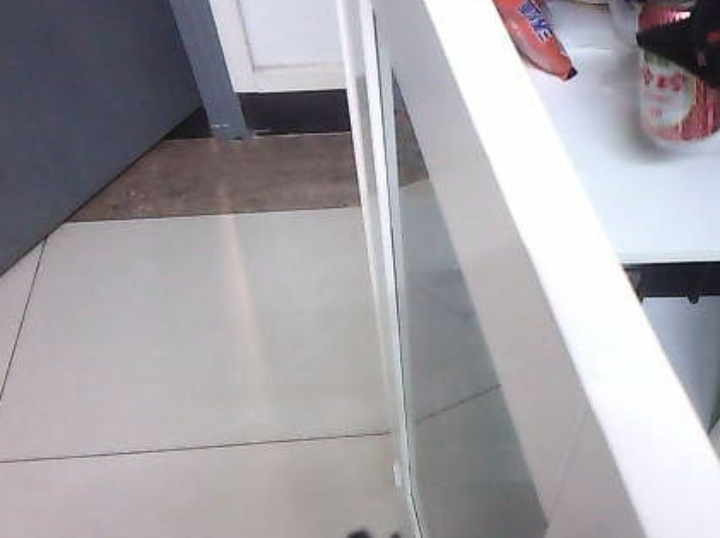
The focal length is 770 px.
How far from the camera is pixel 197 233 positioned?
4.350 ft

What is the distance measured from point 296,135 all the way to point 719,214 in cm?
92.6

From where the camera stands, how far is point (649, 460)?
0.122 m

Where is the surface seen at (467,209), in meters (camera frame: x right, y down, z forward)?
(0.027, -0.015, 0.193)

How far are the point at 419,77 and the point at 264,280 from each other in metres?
1.050

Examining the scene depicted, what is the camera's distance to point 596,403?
12.9cm

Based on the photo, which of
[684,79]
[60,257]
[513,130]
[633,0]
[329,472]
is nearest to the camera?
[513,130]

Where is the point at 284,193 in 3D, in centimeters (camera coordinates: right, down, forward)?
(-12.9, -13.1, 136.2)

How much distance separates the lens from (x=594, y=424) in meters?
0.130

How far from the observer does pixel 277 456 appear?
108.0cm

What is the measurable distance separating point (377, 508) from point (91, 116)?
0.752 metres

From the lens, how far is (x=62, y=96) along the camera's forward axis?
3.990ft

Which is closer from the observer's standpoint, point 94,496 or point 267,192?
point 94,496

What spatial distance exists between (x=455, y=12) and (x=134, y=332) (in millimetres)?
1095

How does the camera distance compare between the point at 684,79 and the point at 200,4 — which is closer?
the point at 684,79

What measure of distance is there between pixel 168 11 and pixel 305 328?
56.5cm

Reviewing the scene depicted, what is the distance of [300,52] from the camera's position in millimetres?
1293

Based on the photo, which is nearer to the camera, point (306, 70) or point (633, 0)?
point (633, 0)

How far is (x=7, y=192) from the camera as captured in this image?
122.5cm

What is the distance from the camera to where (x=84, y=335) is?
4.009 ft

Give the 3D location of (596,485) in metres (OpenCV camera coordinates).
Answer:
(0.041, 0.038, 0.134)

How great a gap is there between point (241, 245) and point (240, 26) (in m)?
0.348

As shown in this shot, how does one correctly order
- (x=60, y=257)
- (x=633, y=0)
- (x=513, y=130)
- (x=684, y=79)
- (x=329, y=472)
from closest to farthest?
(x=513, y=130) → (x=684, y=79) → (x=633, y=0) → (x=329, y=472) → (x=60, y=257)
